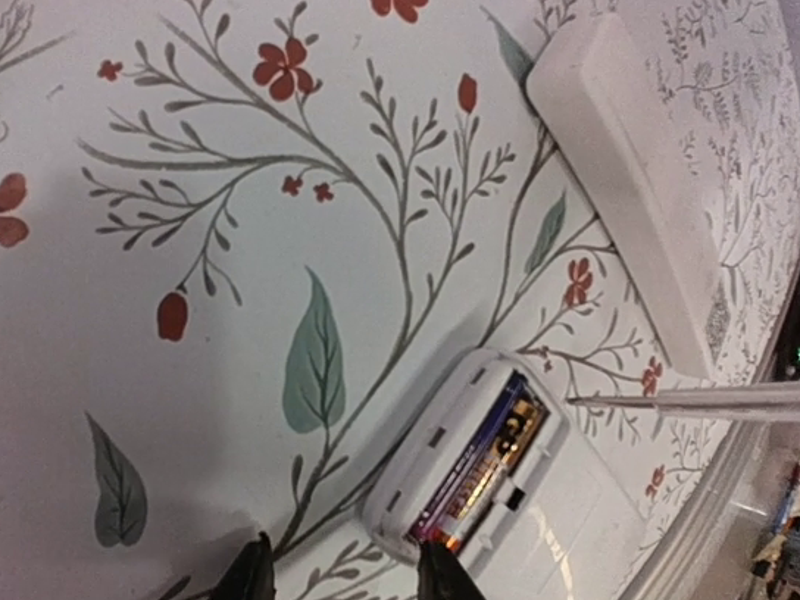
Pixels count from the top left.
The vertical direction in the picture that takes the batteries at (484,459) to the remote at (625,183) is up.
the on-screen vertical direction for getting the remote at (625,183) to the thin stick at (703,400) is down
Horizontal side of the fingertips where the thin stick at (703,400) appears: right
